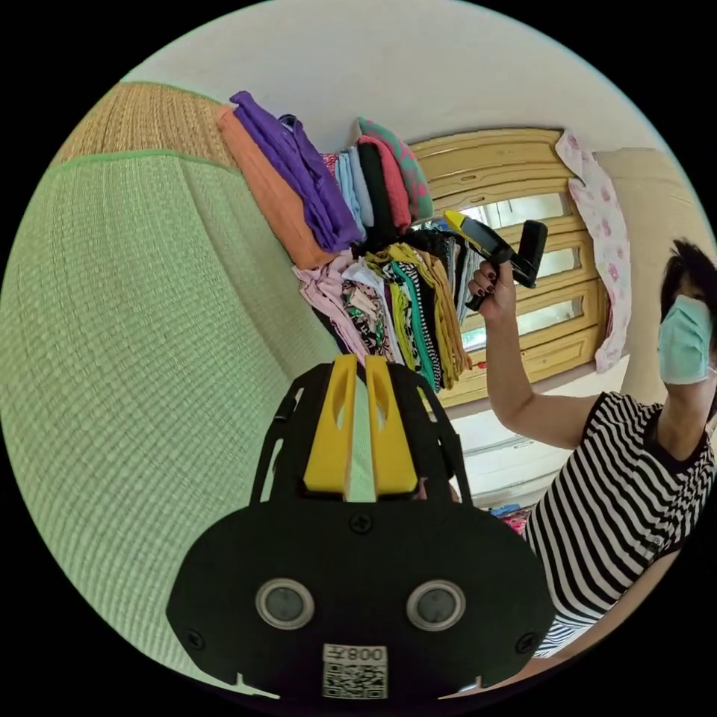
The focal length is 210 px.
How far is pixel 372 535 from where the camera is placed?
43mm

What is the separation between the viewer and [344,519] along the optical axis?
0.047 meters

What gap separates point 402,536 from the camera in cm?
4.3

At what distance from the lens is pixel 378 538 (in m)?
0.042
